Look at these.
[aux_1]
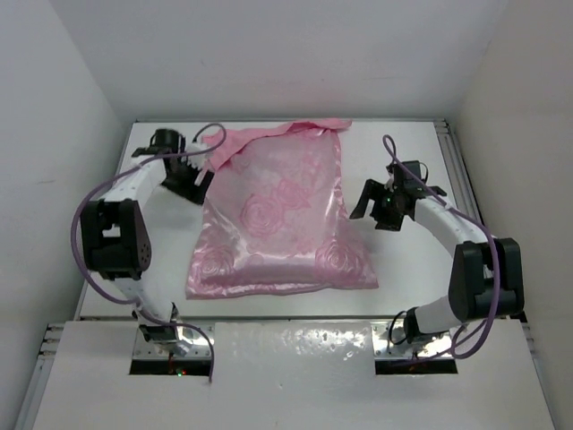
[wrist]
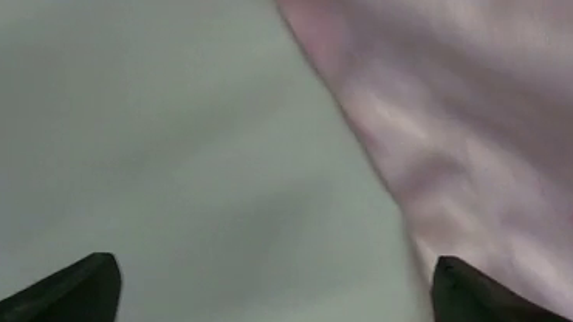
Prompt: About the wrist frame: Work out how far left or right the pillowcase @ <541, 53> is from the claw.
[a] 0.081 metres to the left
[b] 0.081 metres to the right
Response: [b]

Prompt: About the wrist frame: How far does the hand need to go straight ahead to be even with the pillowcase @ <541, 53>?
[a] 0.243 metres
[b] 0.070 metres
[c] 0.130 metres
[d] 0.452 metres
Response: [b]

